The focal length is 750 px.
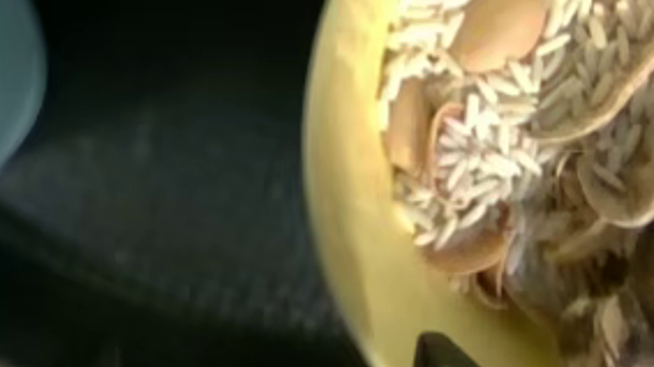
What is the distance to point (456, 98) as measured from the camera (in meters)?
0.13

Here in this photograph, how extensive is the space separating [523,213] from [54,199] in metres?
0.10

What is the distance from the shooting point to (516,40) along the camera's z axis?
126mm

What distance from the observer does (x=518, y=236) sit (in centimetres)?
13.6

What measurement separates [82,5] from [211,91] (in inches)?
1.26

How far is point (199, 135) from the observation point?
15.5 cm

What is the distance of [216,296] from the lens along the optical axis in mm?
167

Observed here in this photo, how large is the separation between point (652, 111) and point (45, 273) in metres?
0.13

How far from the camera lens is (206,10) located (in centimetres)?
14.6

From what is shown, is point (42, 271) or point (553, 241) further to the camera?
point (42, 271)

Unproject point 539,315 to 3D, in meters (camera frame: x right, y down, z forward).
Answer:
(0.037, 0.022, 0.138)

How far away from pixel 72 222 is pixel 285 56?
0.199ft

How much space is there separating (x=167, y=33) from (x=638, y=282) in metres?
0.10

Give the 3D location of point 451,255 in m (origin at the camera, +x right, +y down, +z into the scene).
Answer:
(0.021, 0.012, 0.133)

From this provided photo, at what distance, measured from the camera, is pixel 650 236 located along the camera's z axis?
13.8 centimetres

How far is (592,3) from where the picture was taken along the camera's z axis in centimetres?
12.9

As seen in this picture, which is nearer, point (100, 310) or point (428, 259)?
point (428, 259)

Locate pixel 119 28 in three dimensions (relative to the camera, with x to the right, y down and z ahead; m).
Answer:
(-0.043, -0.032, 0.148)

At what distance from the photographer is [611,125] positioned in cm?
13.3
